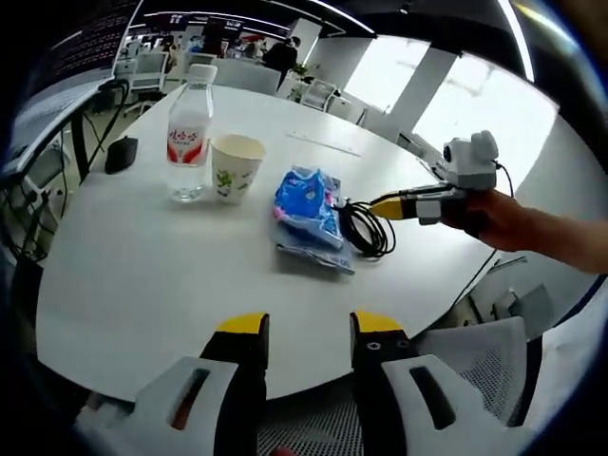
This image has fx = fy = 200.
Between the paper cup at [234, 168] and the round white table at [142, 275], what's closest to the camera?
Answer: That would be the round white table.
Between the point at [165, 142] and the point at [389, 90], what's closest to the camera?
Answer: That would be the point at [165, 142].
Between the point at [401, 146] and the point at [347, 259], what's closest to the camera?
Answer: That would be the point at [347, 259].
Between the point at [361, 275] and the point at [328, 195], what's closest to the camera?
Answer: That would be the point at [361, 275].
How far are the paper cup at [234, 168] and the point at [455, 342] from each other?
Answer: Estimated: 37.1 cm.
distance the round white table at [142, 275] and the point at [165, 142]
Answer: Straight line: 29.1 cm.
